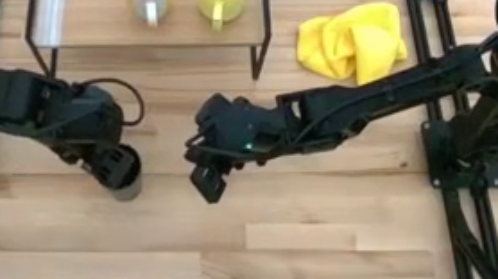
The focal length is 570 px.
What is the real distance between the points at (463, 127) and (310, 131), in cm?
31.9
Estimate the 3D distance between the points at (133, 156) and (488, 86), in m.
0.473
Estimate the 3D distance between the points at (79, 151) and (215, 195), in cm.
20.6
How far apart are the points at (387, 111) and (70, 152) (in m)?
0.438
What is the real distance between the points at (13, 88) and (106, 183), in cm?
20.2
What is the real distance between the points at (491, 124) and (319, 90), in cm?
29.0
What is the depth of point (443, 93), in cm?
68.8
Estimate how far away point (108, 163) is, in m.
0.821
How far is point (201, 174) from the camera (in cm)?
78.8
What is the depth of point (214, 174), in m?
0.801
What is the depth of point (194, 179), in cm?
78.8
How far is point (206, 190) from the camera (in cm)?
79.1
